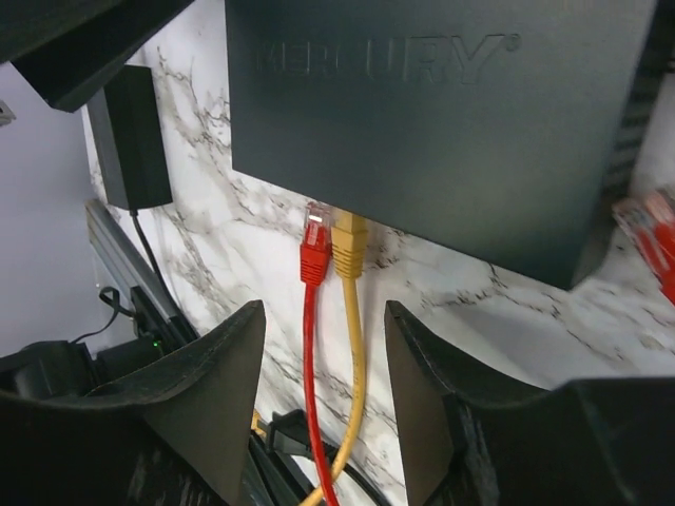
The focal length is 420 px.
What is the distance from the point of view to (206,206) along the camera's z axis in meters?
0.293

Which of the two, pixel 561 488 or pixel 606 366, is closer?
pixel 561 488

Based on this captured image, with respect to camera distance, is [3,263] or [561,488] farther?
[3,263]

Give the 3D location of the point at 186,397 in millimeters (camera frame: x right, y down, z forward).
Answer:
(-27, 25, 72)

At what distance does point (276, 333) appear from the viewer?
26.0 cm

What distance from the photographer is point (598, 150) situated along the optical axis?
0.279ft

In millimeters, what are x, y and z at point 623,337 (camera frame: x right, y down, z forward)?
(78, 23, 113)

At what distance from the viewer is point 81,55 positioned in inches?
6.62

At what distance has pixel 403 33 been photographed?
11.3 centimetres

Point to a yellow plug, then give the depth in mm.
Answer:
(350, 240), 164 mm

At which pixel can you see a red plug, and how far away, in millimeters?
(316,247), 193 millimeters

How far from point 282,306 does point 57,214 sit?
19.19 inches

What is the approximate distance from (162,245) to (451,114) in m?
0.335

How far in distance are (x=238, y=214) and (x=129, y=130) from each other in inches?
4.88

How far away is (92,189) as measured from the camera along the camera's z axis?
1.903 feet

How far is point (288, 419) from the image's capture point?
0.818 feet

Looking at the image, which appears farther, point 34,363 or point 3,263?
point 3,263

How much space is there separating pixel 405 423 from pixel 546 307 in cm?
6.0

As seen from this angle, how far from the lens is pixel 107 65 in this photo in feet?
0.562
